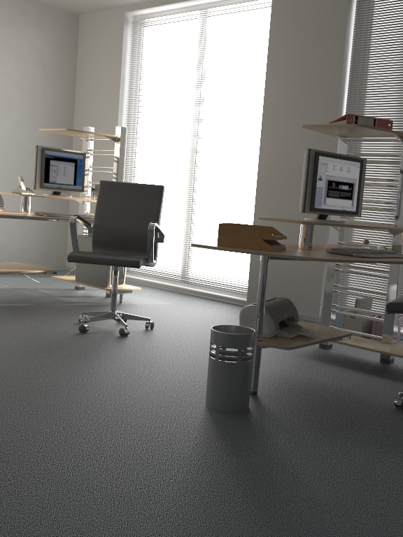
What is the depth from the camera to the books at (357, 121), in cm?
389.2
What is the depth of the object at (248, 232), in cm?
322.5
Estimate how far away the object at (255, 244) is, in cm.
323.1
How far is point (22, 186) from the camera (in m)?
5.171
